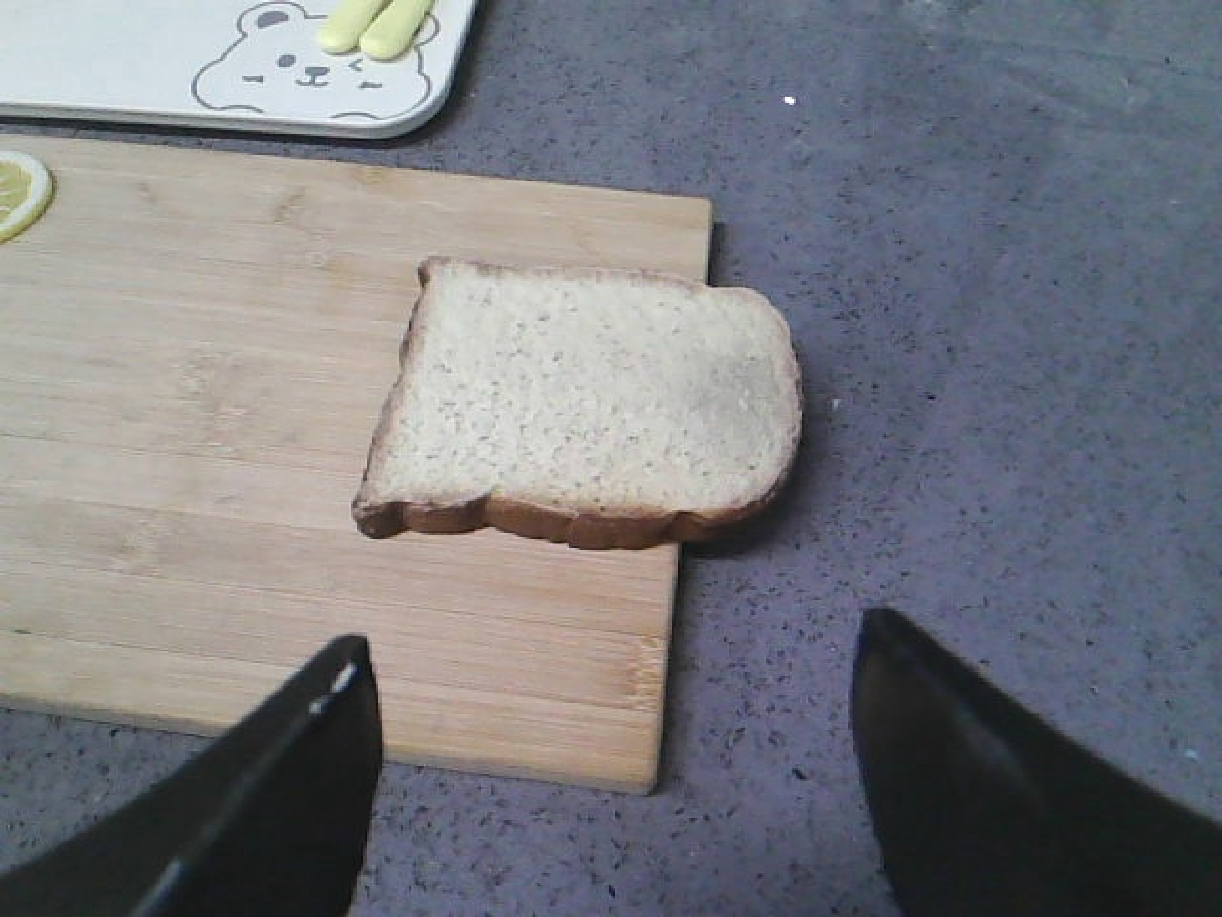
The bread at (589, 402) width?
13.7 cm

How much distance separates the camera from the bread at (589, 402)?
31.2 cm

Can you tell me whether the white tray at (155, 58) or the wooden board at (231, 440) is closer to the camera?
the wooden board

